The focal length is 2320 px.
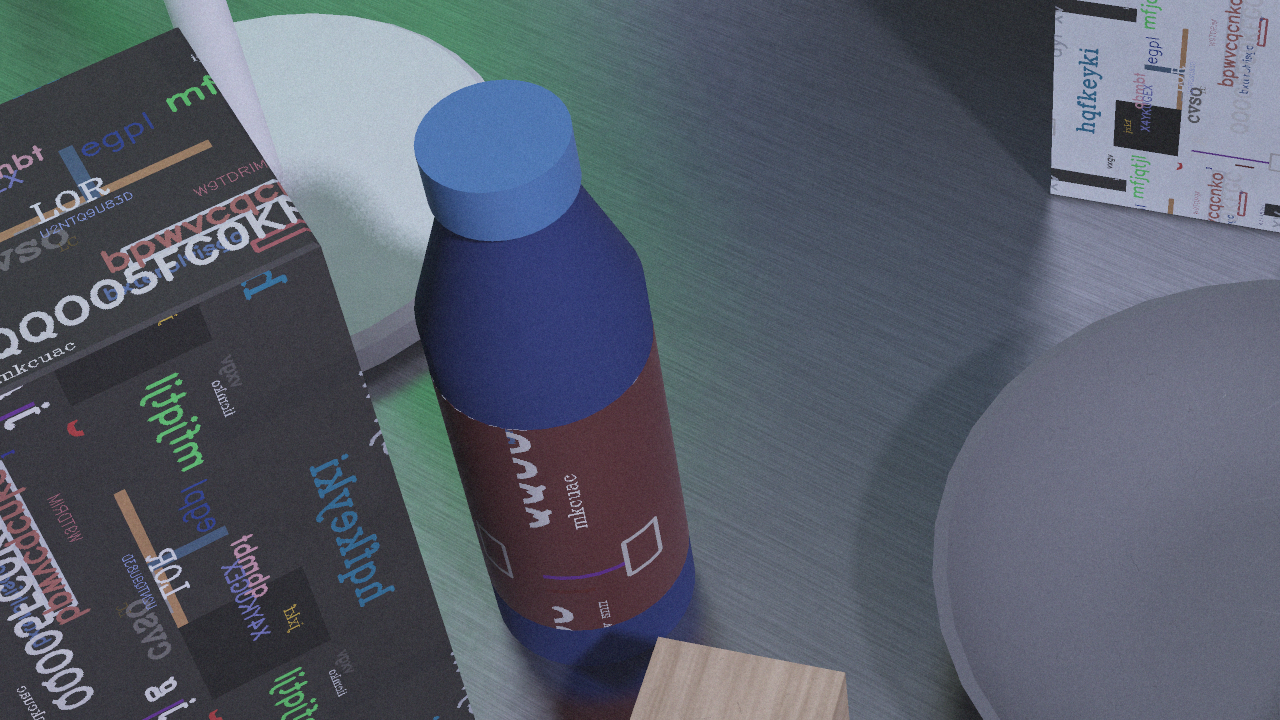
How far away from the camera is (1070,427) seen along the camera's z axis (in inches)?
20.98

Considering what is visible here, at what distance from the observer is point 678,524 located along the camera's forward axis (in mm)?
517

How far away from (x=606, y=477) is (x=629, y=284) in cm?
4.5

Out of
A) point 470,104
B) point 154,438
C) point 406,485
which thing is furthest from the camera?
point 406,485

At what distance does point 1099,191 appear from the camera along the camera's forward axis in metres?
0.600

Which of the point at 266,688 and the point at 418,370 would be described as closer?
the point at 266,688

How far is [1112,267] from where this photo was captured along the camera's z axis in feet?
1.934

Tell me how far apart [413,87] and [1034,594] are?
0.235 metres

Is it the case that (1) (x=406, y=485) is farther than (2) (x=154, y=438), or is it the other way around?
(1) (x=406, y=485)

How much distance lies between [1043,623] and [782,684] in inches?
2.78

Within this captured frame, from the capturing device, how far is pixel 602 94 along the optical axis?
2.140 feet

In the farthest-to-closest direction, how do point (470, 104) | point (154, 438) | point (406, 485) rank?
point (406, 485)
point (470, 104)
point (154, 438)

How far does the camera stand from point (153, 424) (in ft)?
1.312

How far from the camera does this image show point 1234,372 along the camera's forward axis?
0.540m

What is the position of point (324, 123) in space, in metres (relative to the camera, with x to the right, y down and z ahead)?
(-0.087, -0.065, 0.637)

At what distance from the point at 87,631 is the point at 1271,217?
31.8 cm

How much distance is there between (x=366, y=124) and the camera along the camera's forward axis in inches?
25.01

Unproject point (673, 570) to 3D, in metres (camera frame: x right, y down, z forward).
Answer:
(0.008, 0.047, 0.522)

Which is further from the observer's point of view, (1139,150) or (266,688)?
(1139,150)

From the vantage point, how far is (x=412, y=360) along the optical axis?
23.49 inches

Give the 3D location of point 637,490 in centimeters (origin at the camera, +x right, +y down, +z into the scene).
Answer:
(-0.1, 2.8, 49.1)

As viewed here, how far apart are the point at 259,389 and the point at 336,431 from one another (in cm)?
2.2
